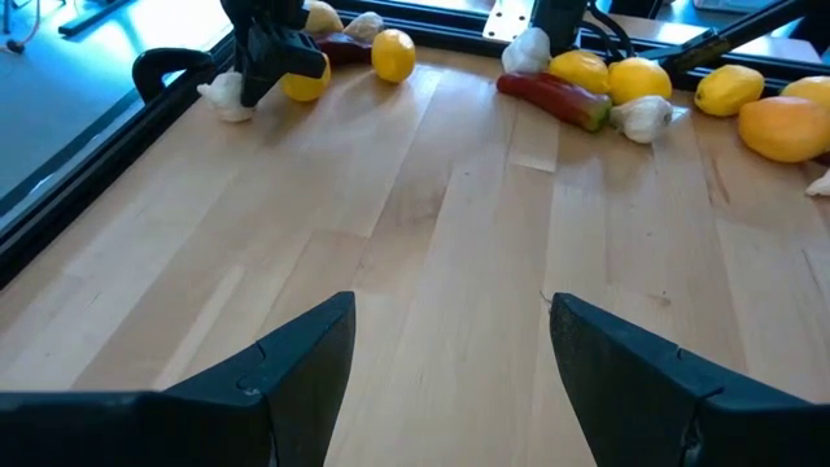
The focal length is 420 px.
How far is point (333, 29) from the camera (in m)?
0.49
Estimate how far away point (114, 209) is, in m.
0.35
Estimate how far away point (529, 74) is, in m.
0.46
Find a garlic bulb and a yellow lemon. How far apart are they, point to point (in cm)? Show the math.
Garlic bulb: pixel (641, 117), depth ≈ 40.5 cm
Yellow lemon: pixel (393, 46), depth ≈ 45.3 cm
Offset across the image ≈ 26.0 cm
Depth offset = 45.3 - 40.5 = 4.8 cm
Straight-line distance = √(offset across the image² + depth offset²) = √(26.0² + 4.8²) = 26.4 cm
